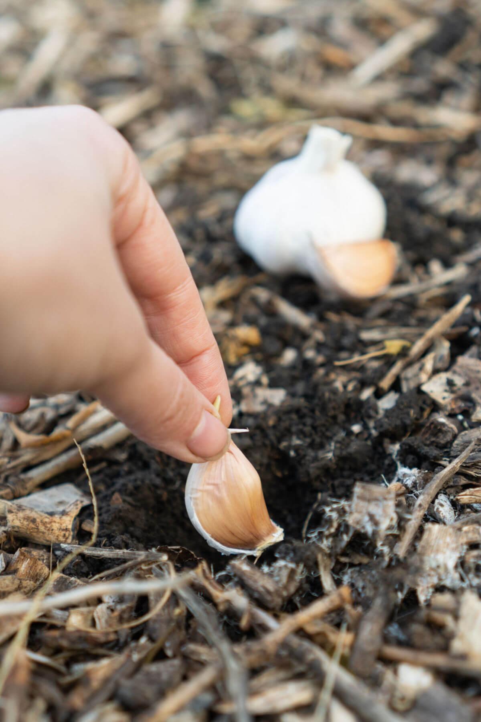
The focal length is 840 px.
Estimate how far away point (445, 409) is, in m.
0.269
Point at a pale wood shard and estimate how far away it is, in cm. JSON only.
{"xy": [277, 699], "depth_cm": 18.7}
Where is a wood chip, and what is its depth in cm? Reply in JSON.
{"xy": [425, 342], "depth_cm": 29.7}
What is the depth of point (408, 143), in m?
0.435
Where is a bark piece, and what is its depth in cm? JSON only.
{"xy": [437, 560], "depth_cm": 21.6}
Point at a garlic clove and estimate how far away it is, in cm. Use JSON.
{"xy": [230, 505], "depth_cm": 23.7}
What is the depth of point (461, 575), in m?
0.215
